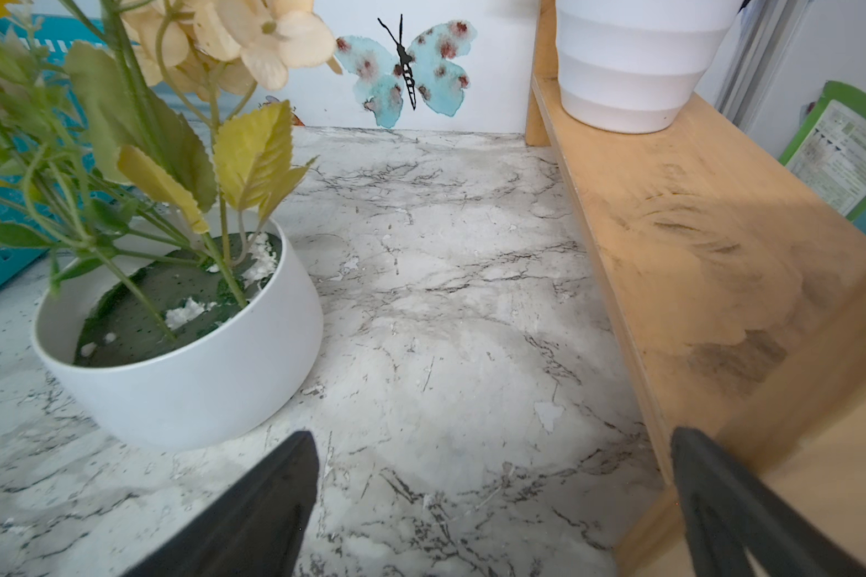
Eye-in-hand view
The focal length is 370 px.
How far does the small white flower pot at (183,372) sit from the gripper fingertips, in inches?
My estimate: 5in.
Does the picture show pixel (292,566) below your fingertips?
Yes.
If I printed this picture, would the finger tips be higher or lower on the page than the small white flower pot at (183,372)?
In the picture, the finger tips appear lower than the small white flower pot at (183,372).
